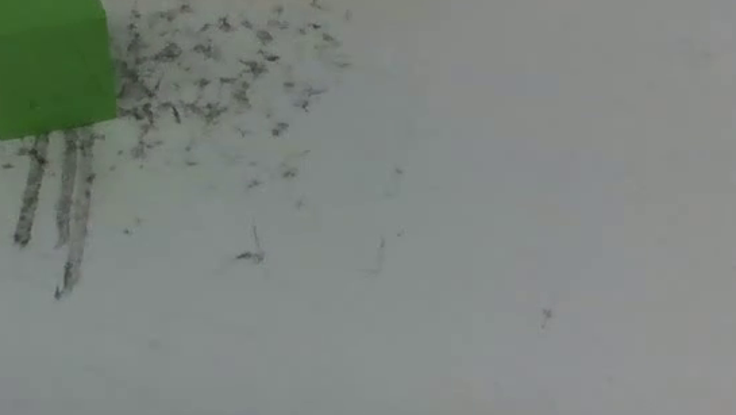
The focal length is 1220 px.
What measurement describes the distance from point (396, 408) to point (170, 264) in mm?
69

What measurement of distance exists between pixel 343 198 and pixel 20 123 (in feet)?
0.298

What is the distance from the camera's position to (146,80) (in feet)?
1.162

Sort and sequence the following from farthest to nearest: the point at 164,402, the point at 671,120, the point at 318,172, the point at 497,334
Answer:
the point at 671,120
the point at 318,172
the point at 497,334
the point at 164,402

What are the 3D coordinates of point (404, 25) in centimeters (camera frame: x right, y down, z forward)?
(1.1, -5.6, 38.2)

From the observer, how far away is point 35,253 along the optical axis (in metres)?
0.297

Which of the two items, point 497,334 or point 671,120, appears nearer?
point 497,334

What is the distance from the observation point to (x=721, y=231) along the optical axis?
0.319m

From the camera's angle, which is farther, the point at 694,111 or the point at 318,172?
the point at 694,111

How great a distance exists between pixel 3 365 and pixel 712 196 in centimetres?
18.4

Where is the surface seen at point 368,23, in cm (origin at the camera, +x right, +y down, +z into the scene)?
(0.0, -5.6, 38.2)

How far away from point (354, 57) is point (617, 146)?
0.080 metres

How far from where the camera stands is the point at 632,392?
277 millimetres

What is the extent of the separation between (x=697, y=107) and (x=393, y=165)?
9.0cm

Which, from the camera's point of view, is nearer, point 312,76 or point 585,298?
point 585,298

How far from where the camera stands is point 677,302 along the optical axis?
0.300 meters

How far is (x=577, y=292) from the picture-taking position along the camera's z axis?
300 mm

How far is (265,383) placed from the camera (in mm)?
272

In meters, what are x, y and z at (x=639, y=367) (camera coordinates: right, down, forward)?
(0.060, 0.036, 0.283)

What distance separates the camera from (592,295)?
0.982 ft

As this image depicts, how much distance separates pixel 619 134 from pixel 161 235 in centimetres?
13.0

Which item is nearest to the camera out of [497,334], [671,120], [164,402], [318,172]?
[164,402]

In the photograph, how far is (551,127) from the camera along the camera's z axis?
0.348 meters
